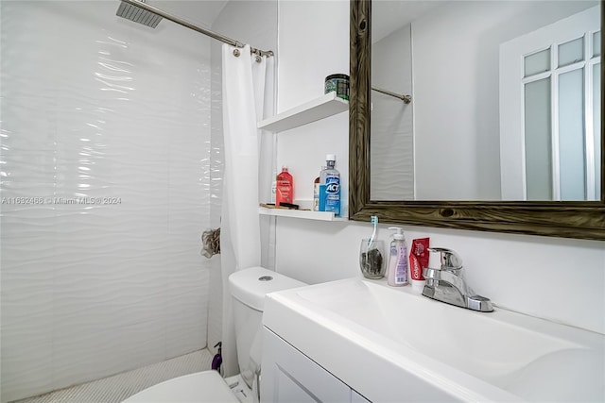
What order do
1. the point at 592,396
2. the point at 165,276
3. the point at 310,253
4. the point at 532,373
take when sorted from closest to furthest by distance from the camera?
the point at 592,396 → the point at 532,373 → the point at 310,253 → the point at 165,276

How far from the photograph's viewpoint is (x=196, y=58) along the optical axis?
2.00 meters

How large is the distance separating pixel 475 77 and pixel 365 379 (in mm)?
729

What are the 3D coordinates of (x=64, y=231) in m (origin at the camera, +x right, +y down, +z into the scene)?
(-1.31, 0.17, 1.57)

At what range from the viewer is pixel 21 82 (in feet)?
4.83

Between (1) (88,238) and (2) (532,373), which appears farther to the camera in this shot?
(1) (88,238)

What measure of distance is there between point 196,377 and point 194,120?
156 centimetres

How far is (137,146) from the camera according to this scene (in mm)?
1775

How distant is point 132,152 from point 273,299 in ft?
5.05

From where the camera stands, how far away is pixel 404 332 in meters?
0.71

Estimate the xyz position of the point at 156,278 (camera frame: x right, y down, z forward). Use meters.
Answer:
(-0.94, 0.50, 1.84)

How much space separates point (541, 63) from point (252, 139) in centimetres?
105

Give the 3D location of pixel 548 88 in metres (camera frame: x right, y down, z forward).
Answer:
(0.50, -0.23, 0.59)

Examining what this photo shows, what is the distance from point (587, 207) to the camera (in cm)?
52

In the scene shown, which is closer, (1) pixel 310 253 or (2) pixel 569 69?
(2) pixel 569 69

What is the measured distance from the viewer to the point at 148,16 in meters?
1.38

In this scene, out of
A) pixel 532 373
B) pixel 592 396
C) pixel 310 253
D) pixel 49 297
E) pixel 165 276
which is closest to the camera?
pixel 592 396

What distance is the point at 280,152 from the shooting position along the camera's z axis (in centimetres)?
145

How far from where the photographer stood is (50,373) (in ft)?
5.03

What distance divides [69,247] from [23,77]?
912mm

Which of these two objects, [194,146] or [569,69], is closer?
[569,69]

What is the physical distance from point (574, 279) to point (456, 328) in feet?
0.78

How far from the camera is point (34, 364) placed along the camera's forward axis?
1.50 meters
